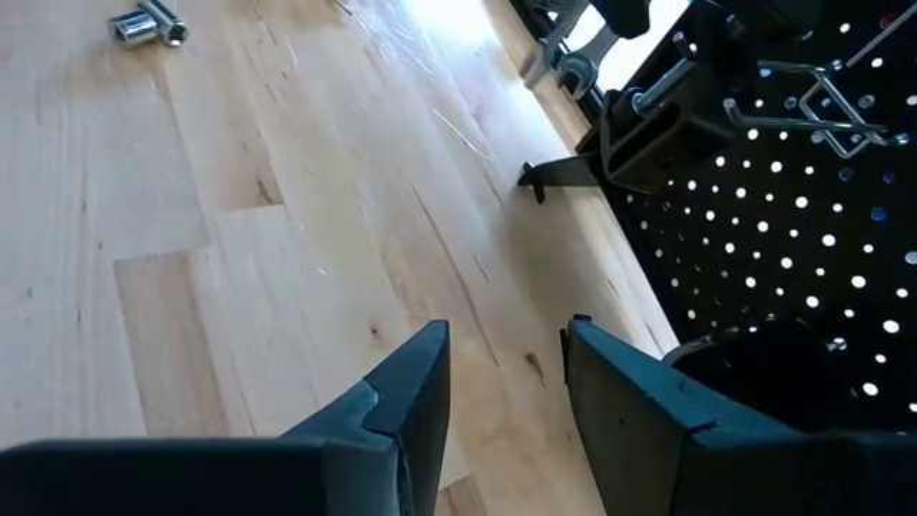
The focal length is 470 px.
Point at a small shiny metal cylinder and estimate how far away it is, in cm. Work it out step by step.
Pixel: (132, 27)
Edges: (112, 36), (155, 21)
Span in pixels = √((155 - 112)² + (36 - 21)²) = 46 px
True span ≈ 2.6 cm
Distance = focal length × true span / span in pixels = 470 × 2.6 / 46 = 26.6 cm
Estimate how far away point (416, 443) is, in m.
0.068
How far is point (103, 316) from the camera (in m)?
0.207
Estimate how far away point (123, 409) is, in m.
0.194
